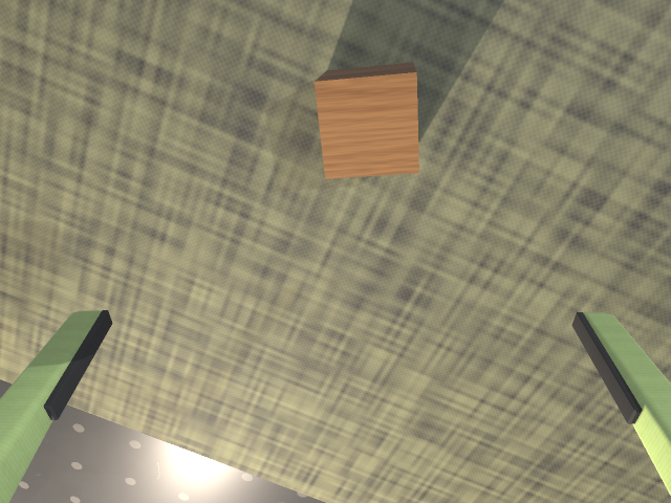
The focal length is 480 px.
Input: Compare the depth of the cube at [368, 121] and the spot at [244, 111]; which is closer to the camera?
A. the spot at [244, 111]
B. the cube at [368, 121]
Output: B
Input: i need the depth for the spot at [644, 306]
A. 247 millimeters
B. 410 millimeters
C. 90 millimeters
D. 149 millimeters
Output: A
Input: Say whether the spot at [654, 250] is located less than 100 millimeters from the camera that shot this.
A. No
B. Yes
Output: A
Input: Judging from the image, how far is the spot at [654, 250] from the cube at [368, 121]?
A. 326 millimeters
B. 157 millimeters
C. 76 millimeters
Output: B
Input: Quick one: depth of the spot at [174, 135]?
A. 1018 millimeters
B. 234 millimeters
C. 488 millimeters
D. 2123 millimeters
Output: B
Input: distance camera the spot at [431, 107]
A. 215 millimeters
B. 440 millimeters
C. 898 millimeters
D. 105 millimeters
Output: A
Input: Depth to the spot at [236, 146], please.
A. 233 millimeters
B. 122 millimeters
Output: A
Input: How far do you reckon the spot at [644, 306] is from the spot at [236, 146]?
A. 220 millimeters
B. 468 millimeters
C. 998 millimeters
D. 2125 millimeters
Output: A
